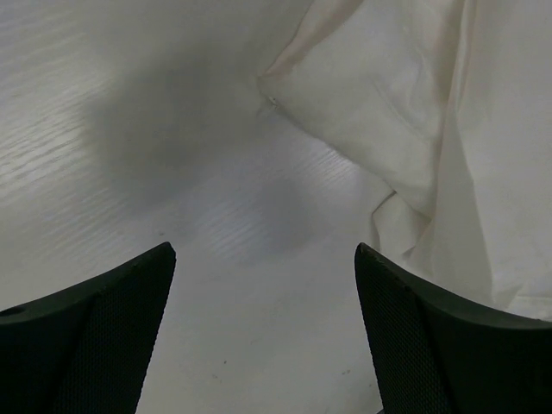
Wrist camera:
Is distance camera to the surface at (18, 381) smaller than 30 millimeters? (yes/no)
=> no
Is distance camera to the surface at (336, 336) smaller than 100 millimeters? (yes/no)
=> no
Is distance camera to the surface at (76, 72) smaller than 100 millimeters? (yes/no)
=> no
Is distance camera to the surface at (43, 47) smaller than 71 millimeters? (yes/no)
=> no
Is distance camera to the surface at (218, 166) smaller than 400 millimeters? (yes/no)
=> yes
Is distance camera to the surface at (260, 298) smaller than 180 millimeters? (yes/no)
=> no
